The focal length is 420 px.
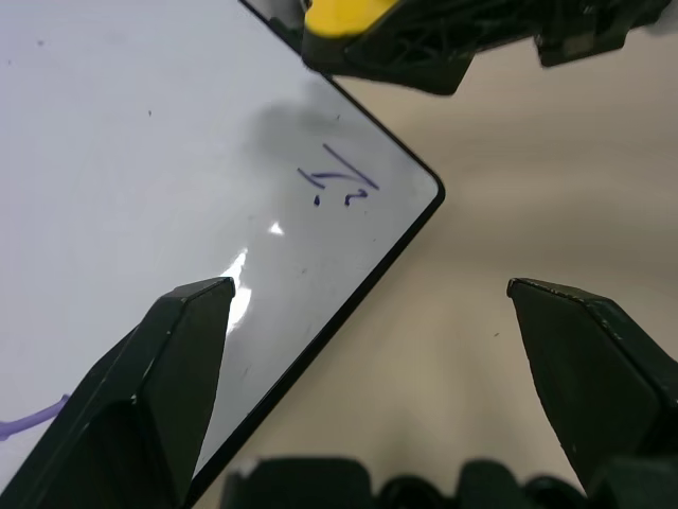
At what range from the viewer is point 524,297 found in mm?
100

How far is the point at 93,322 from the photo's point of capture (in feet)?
0.43

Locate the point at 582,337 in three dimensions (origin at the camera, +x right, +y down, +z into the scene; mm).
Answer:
(44, 15, 75)

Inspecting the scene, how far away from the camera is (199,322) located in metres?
0.08

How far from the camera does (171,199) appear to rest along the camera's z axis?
0.16 metres

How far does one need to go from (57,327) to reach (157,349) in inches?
3.31

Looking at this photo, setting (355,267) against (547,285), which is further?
(355,267)

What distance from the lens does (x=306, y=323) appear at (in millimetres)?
162

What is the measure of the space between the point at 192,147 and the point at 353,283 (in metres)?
0.09

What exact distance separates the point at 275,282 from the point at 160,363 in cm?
10.1

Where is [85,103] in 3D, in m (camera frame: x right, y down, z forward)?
(-0.100, -0.061, 0.162)

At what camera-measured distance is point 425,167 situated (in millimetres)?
231

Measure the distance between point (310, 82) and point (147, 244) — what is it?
127 millimetres

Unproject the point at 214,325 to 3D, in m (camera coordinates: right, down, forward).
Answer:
(-0.026, 0.014, 0.089)

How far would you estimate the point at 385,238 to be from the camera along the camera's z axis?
0.20 metres

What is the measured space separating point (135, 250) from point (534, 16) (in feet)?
0.51

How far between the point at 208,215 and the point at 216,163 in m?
0.03

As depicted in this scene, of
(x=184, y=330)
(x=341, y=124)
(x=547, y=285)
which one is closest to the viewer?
(x=184, y=330)

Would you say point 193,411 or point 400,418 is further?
point 400,418

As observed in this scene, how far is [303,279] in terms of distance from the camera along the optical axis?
171 millimetres

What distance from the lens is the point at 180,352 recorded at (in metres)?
0.07

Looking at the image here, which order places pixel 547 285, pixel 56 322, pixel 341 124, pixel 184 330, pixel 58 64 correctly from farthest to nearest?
pixel 341 124
pixel 58 64
pixel 56 322
pixel 547 285
pixel 184 330
